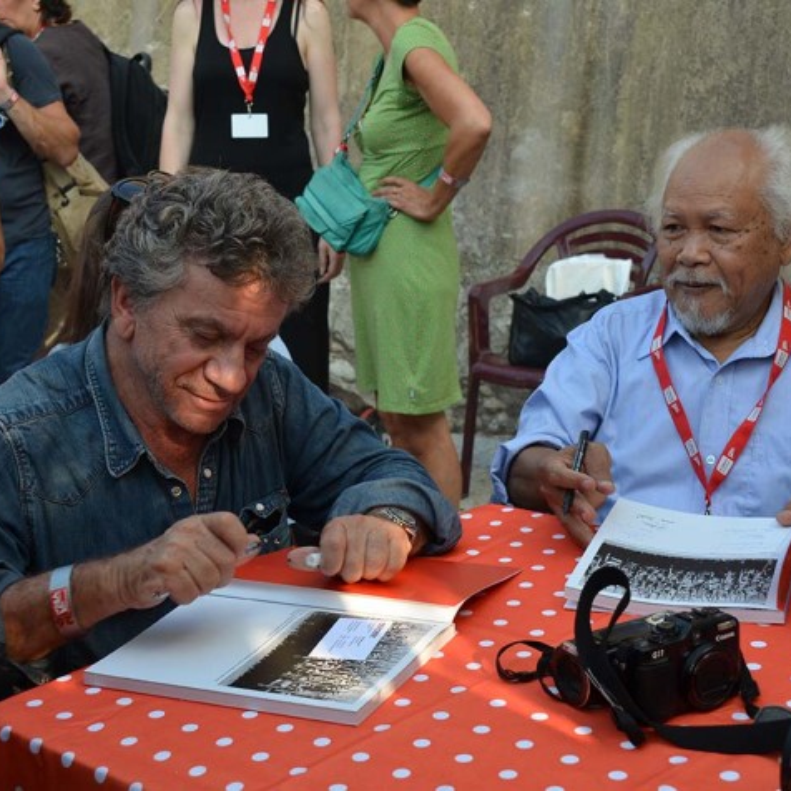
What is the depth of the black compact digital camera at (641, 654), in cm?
192.7
